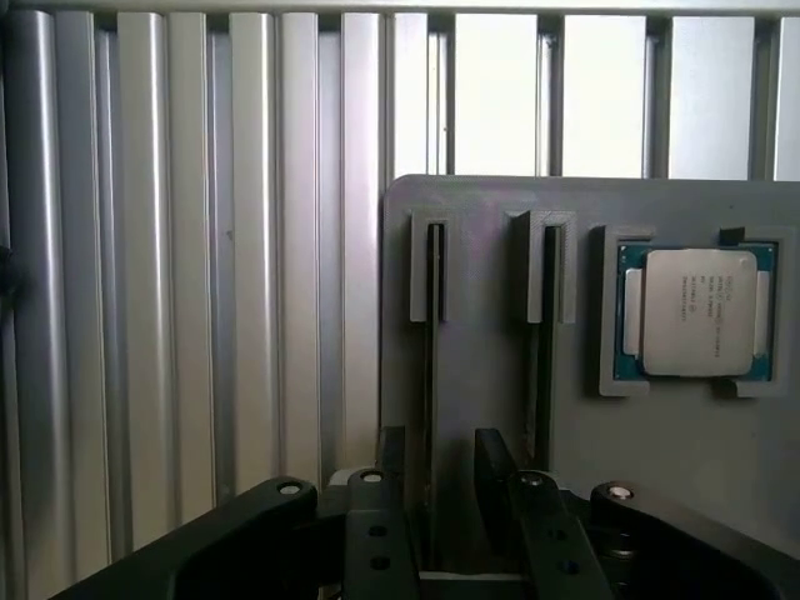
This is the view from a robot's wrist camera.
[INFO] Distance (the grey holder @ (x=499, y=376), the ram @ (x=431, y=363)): 3.0 centimetres
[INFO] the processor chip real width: 3.8 centimetres
